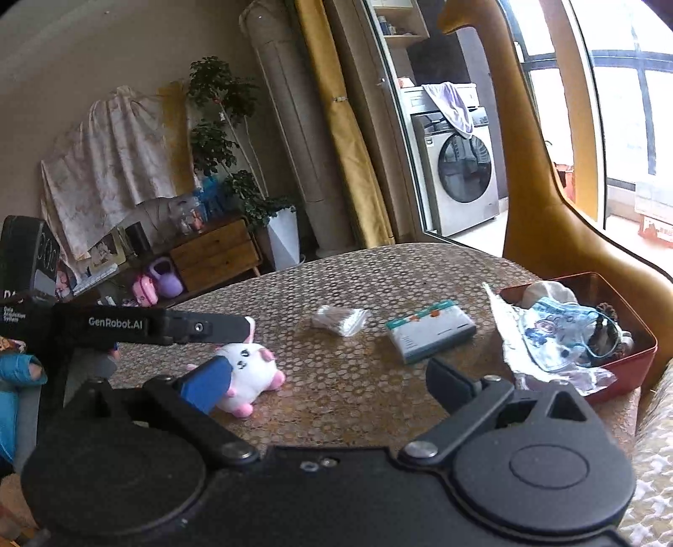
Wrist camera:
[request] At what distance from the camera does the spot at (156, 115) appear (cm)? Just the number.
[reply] 156.2
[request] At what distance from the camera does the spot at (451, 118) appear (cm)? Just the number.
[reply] 159.1
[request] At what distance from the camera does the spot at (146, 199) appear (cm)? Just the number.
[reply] 170.2
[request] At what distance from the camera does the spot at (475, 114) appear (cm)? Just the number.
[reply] 167.3
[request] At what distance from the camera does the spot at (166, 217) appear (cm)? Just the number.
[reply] 188.4
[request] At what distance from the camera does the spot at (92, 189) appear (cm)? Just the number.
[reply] 154.7
